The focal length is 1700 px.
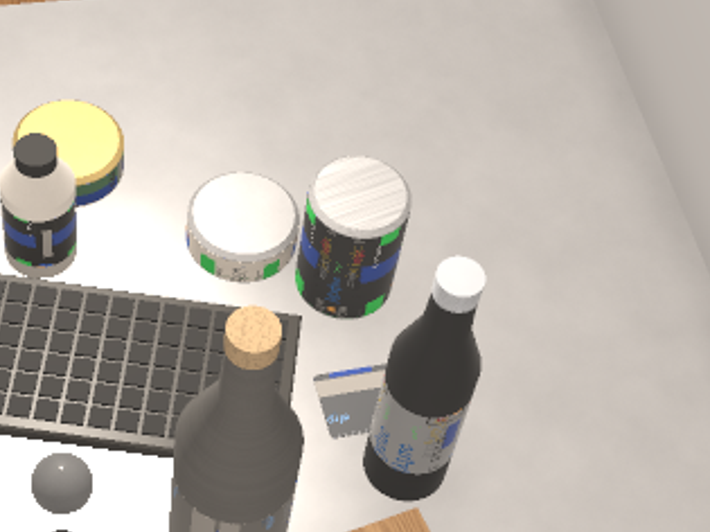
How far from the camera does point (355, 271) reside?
1222 millimetres

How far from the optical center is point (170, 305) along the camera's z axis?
4.082 ft

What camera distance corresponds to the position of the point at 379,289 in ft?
4.12

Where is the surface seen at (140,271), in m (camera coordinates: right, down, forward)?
(-0.162, 0.004, 1.280)

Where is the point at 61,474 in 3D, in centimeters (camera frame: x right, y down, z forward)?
(-19.6, 13.9, 112.3)

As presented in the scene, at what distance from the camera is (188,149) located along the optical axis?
1354mm

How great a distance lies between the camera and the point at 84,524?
1150mm

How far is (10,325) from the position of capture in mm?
1217

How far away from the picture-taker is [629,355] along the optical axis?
4.231 feet

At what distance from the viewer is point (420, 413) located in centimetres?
109.7

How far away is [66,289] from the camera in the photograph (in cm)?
124.1

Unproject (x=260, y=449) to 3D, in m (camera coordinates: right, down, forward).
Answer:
(-0.054, 0.104, 0.956)
